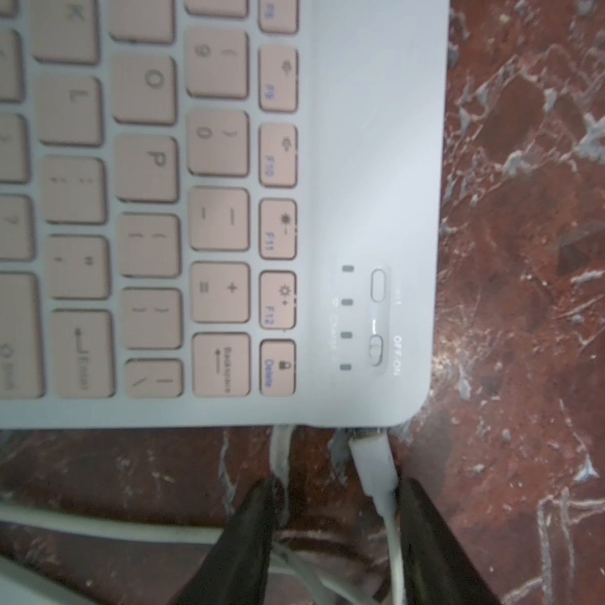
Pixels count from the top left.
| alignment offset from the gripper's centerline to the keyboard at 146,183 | 4.6 centimetres left, 7.5 centimetres up |
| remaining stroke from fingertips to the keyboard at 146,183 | 2.3 centimetres |
